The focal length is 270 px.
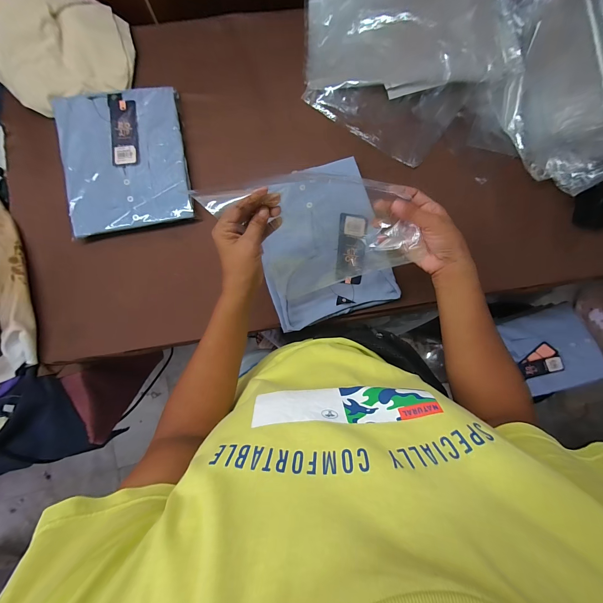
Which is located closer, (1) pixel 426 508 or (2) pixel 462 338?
(1) pixel 426 508

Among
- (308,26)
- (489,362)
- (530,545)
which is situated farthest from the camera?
(308,26)

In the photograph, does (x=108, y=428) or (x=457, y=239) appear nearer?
(x=457, y=239)

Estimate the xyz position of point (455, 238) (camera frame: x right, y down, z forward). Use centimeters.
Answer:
(19.1, -7.8, 33.6)

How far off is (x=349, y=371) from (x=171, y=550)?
0.23 metres

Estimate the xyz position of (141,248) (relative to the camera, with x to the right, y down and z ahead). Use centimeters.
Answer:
(-28.9, -9.6, 49.1)

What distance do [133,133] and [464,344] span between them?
64.8 centimetres

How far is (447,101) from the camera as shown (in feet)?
1.70

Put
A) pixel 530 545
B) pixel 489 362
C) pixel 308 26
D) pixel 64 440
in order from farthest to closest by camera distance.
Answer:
pixel 308 26 → pixel 64 440 → pixel 489 362 → pixel 530 545

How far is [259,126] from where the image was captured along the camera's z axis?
554 millimetres

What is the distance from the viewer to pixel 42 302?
1.632 feet

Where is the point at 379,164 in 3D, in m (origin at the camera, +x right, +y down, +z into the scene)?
(0.153, -0.269, 0.534)

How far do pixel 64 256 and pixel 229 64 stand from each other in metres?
0.50

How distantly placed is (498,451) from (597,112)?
25.17 inches

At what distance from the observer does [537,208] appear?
519mm

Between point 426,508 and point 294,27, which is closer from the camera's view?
point 426,508

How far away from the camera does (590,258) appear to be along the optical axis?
1.708 feet

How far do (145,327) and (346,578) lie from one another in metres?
0.49

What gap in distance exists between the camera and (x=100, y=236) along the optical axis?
500 millimetres

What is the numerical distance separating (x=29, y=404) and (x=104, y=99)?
57.0cm

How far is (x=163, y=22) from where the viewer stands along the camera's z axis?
588mm

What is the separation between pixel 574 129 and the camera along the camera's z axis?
1.637 feet

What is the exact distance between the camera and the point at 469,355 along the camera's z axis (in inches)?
13.52
